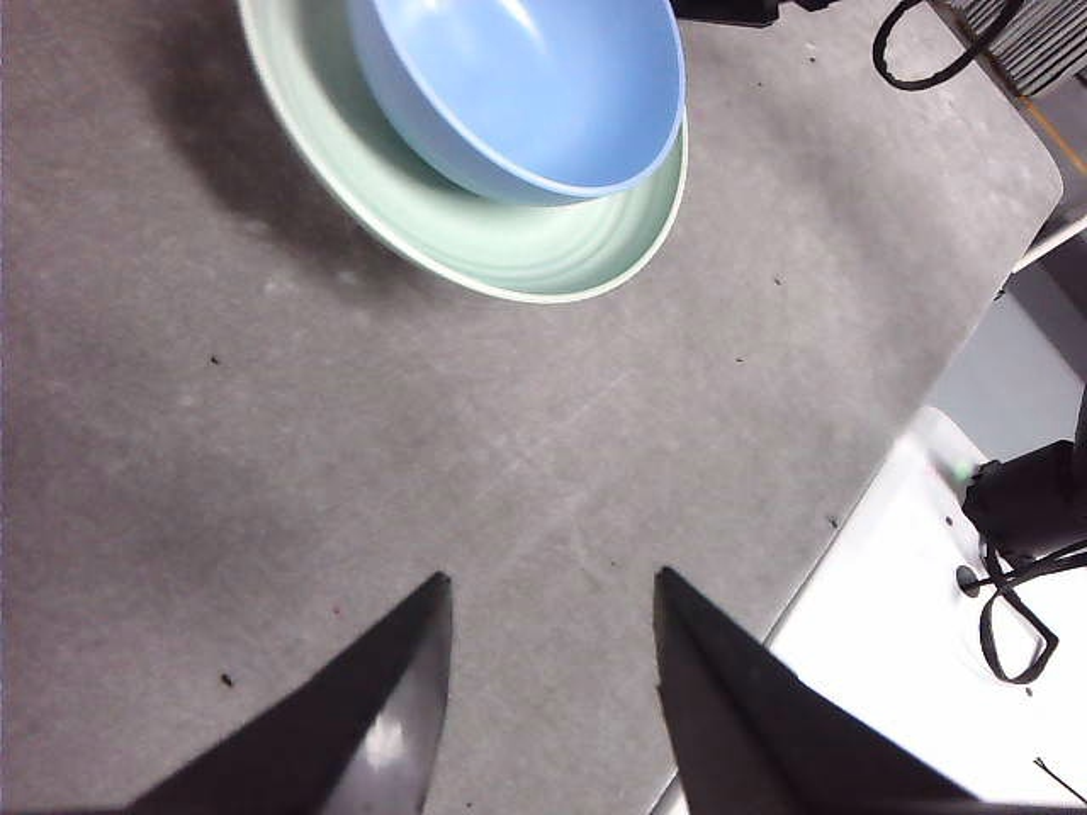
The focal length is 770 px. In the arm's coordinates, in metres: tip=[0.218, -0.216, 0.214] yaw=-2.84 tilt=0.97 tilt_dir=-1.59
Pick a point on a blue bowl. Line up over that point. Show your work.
Blue bowl: at (534, 101)
Going straight down, the gripper lands at: (334, 749)
Gap right in the picture: about 0.043 m
Gap up in the picture: about 0.287 m
Picture right, in the arm's axes = (cos(yaw), sin(yaw)) = (cos(-2.84), sin(-2.84)) = (-0.955, -0.297)
Picture up, in the arm's axes = (-sin(yaw), cos(yaw)) = (0.297, -0.955)
Move = gap right * picture right + gap up * picture up = 0.043 * (-0.955, -0.297) + 0.287 * (0.297, -0.955) = (0.044, -0.287) m
New position = tip + move = (0.218, -0.216) + (0.044, -0.287) = (0.262, -0.503) m
Distance to move = sqrt(0.044^2 + (-0.287)^2) = 0.290 m
Lined up before moving (within 0.02 m)? 0.290 >= 0.02, so no
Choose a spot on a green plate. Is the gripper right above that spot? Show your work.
Green plate: at (515, 253)
Going straight down, the gripper lands at: (334, 749)
Gap right in the picture: about 0.045 m
Gap up in the picture: about 0.210 m
Picture right, in the arm's axes = (cos(yaw), sin(yaw)) = (cos(-2.84), sin(-2.84)) = (-0.955, -0.297)
Picture up, in the arm's axes = (-sin(yaw), cos(yaw)) = (0.297, -0.955)
Move = gap right * picture right + gap up * picture up = 0.045 * (-0.955, -0.297) + 0.210 * (0.297, -0.955) = (0.019, -0.214) m
New position = tip + move = (0.218, -0.216) + (0.019, -0.214) = (0.237, -0.430) m
Distance to move = sqrt(0.019^2 + (-0.214)^2) = 0.215 m
Lined up (within 0.02 m)? 0.215 >= 0.02, so no
